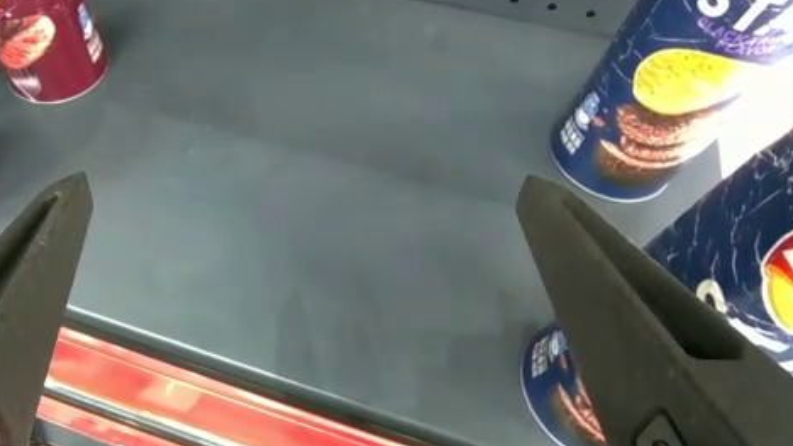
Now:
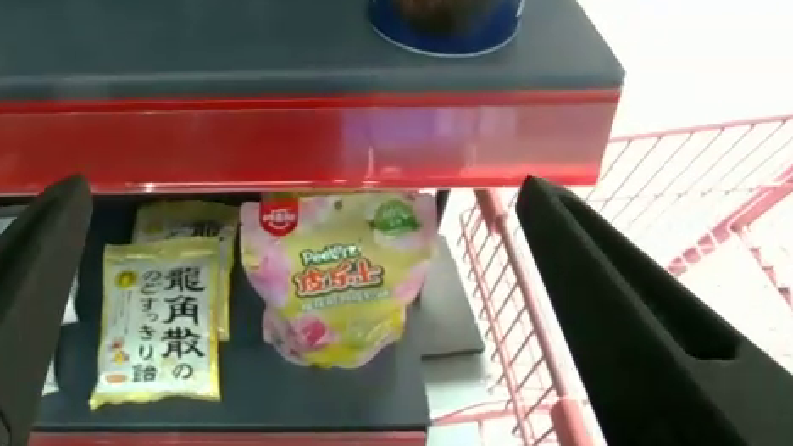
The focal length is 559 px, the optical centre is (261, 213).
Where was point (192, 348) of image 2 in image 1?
hidden
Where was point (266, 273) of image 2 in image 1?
hidden
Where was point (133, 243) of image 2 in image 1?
hidden
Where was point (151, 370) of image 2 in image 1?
hidden
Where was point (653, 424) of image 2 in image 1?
on the gripper
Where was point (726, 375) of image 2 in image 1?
on the gripper
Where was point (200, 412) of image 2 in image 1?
out of view
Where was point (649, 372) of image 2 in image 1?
on the gripper
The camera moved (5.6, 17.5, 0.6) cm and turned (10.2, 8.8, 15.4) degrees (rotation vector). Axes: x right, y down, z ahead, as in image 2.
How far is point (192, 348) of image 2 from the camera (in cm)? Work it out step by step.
In image 1: hidden, so can't triangulate
Depth by eye ≈ 58.9 cm
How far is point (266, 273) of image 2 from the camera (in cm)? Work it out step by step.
In image 1: hidden, so can't triangulate
Depth by eye ≈ 50.7 cm
